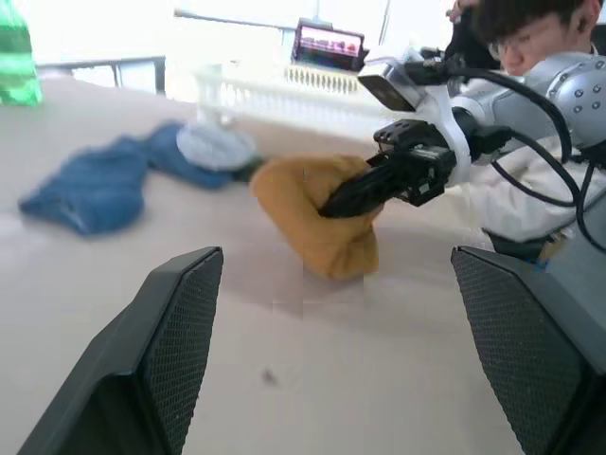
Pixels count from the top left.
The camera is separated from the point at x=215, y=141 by 40.6 centimetres.
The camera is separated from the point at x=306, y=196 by 26.9 centimetres.
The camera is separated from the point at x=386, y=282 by 29.5 centimetres.
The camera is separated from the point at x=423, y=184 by 27.9 centimetres.
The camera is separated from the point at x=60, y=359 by 19.0 centimetres.
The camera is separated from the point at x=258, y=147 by 53.3 centimetres.
